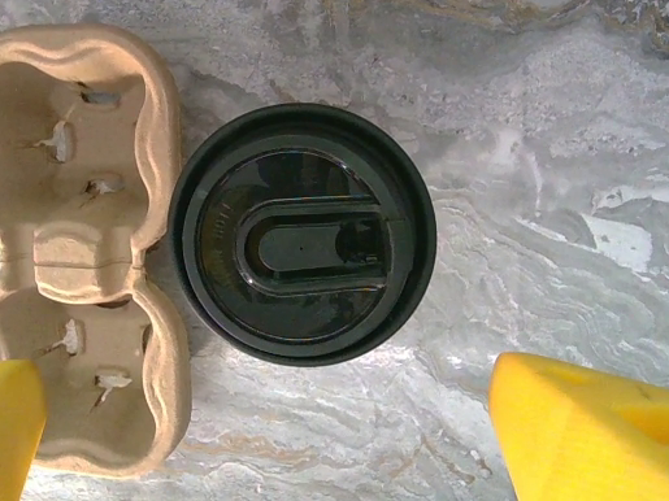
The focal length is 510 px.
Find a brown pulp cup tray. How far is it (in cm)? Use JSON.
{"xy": [68, 108], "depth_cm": 26.7}
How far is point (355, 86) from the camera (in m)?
0.247
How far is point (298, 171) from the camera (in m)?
0.154
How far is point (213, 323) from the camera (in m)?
0.170
